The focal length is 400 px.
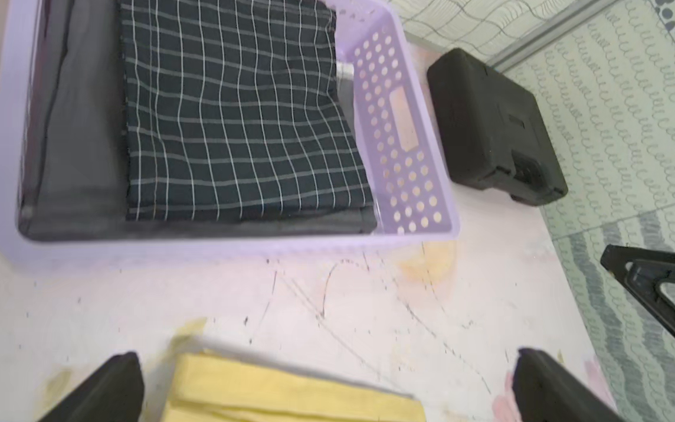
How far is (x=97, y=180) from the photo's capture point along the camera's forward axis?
0.780 ft

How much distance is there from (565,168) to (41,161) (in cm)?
76.1

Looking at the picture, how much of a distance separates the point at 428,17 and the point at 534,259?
1.250 ft

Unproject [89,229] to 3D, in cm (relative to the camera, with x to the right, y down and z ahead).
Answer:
(-14.3, 0.9, 23.0)

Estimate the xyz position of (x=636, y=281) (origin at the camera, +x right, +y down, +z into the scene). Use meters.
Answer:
(0.207, 0.043, 0.289)

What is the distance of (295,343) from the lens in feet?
1.07

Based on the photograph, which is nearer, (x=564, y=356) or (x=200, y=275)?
(x=200, y=275)

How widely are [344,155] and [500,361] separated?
11.80 inches

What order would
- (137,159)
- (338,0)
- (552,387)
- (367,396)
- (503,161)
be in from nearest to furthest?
1. (552,387)
2. (137,159)
3. (367,396)
4. (338,0)
5. (503,161)

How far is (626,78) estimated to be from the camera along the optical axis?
634 mm

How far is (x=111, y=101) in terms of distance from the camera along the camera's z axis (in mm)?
254

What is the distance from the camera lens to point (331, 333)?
13.75 inches

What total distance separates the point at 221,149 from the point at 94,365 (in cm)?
14.4

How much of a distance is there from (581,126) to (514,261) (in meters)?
0.29

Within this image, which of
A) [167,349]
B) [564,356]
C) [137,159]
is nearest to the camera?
[137,159]

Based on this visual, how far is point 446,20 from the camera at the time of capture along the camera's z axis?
617 mm

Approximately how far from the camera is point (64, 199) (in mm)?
224

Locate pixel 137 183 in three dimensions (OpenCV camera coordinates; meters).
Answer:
(-0.122, -0.017, 0.239)

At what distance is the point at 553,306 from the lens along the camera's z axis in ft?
1.97

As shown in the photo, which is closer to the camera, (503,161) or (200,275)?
(200,275)

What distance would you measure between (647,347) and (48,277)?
779mm

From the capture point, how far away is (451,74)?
1.794 feet
